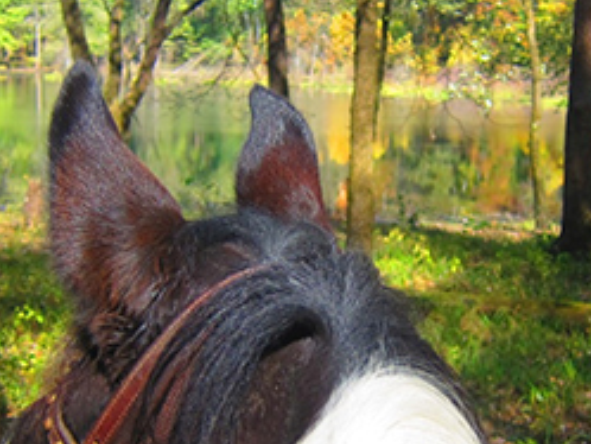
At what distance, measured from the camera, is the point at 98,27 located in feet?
161

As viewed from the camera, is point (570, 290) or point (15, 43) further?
point (15, 43)

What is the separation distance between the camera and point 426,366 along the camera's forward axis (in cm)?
107

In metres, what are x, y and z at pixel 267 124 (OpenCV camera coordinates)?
(-0.05, -0.19, 1.76)

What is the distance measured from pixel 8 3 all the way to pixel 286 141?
65.0 meters

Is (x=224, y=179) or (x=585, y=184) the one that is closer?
(x=585, y=184)

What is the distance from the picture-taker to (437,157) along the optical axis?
27472 mm

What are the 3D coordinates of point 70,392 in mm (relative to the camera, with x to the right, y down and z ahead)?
(-327, 251, 1327)

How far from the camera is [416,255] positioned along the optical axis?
941 centimetres

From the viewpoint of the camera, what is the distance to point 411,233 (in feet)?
37.6

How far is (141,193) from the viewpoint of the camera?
1.32m

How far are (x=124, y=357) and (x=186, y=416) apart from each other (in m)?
0.21

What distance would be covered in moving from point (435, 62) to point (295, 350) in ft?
67.2

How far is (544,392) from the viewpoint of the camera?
5.11 metres

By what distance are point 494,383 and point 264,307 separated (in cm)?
459

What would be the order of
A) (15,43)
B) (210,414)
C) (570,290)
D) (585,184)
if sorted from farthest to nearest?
(15,43), (585,184), (570,290), (210,414)

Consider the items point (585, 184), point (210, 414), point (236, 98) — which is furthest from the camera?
point (236, 98)

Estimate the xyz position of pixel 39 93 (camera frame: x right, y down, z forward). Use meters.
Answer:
(-13.10, -6.50, 48.20)

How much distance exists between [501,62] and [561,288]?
1051cm

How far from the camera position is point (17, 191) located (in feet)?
61.7

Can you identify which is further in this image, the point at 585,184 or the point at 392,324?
the point at 585,184

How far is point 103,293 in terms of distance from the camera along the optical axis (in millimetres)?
1300

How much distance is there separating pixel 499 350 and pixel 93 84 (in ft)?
16.3
